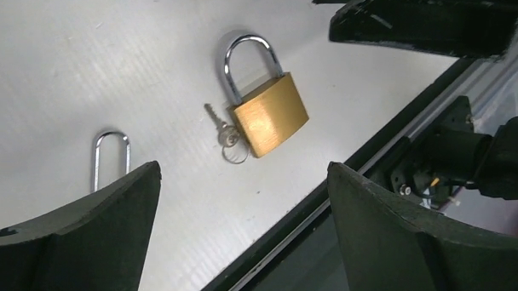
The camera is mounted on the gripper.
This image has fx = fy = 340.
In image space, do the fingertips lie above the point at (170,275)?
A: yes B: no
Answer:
A
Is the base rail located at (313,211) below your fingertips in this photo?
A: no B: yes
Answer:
B
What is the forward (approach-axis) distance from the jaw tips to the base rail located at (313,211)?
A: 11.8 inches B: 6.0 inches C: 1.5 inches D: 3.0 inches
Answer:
D
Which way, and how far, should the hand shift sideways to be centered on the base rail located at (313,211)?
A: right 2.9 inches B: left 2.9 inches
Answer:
A
